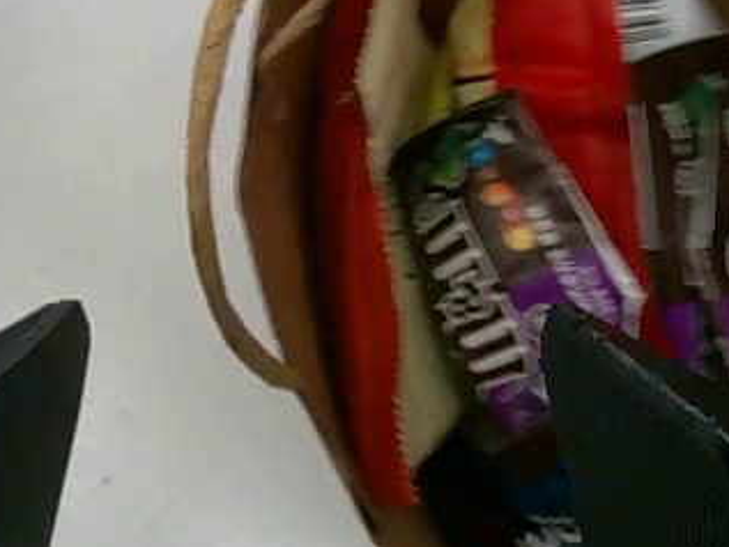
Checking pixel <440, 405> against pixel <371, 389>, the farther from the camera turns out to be pixel <440, 405>.
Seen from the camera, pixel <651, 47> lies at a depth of 282 millimeters.
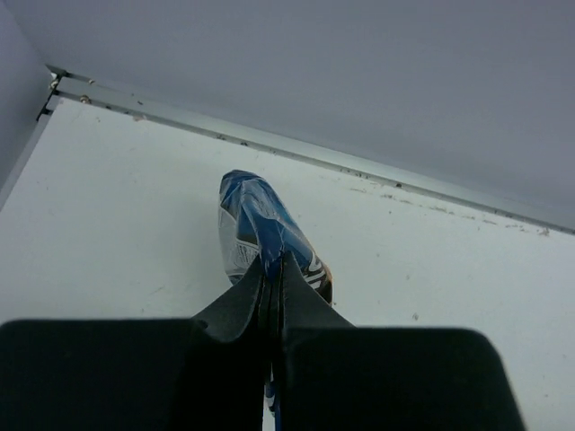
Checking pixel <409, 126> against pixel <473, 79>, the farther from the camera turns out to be pixel <409, 126>.
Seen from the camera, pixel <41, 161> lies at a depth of 388 millimeters.
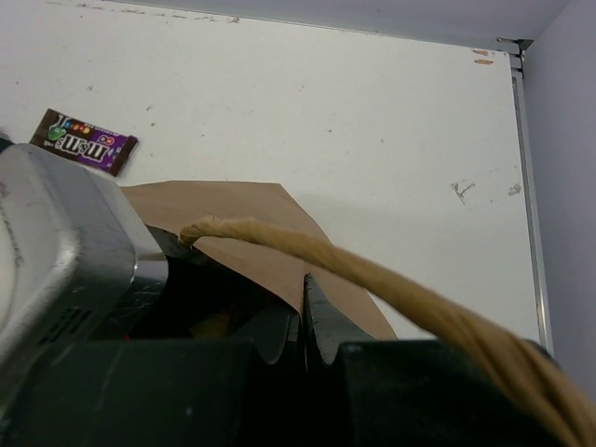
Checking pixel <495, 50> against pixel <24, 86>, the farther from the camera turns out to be pixel <495, 50>.
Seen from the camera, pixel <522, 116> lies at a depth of 570 millimeters.
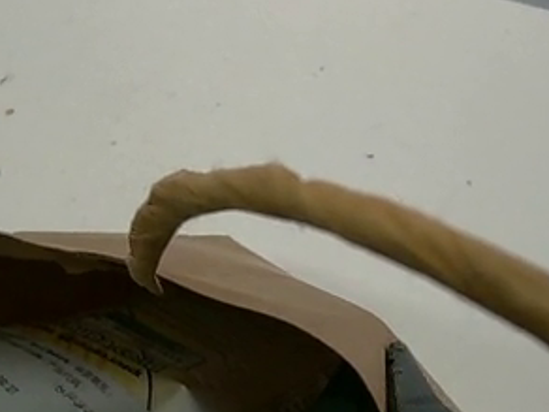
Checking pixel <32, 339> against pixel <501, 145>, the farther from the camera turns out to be pixel <501, 145>.
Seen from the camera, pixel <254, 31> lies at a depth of 585 millimeters.
